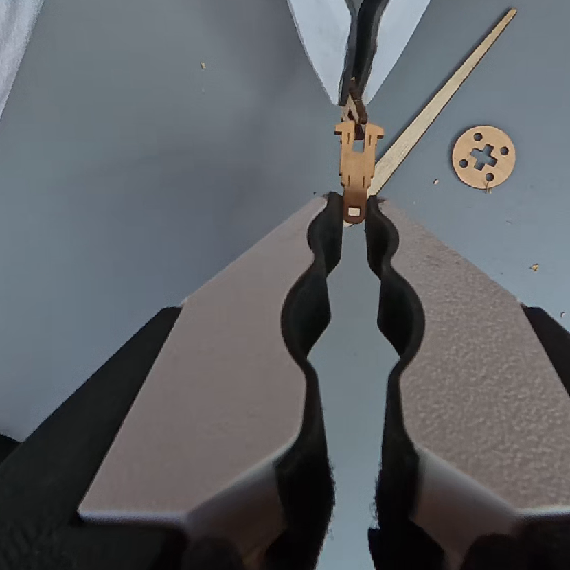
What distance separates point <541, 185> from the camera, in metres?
0.198 metres.
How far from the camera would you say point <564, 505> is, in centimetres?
6.2 centimetres.
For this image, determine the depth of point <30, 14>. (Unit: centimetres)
26.7 centimetres.
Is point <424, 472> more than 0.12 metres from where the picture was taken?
No.
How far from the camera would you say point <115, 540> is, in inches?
2.6 inches.
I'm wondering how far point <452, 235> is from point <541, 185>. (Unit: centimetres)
3.9 centimetres.
